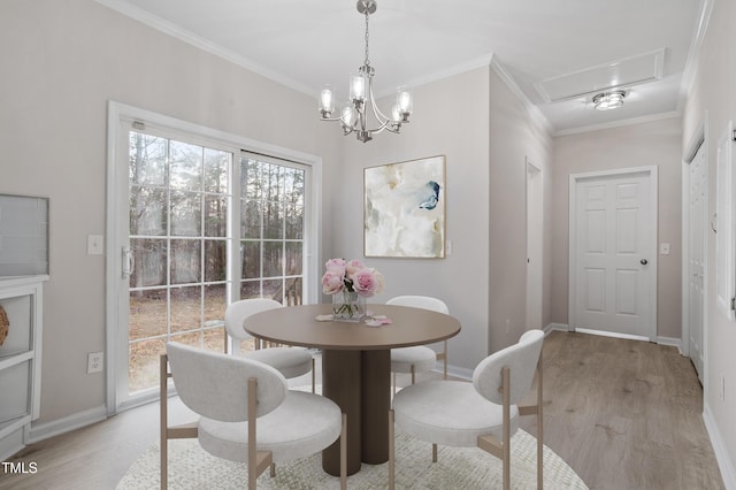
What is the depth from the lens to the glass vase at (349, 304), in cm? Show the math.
Edge pixels: (332, 306), (366, 306)
Actual span parallel to the image plane ≈ 17.6 cm
Span in pixels = 366 - 332 = 34 px
Focal length ≈ 380 px
Distance from the camera = focal length × actual span / span in pixels = 380 × 17.6 / 34 = 196.7 cm
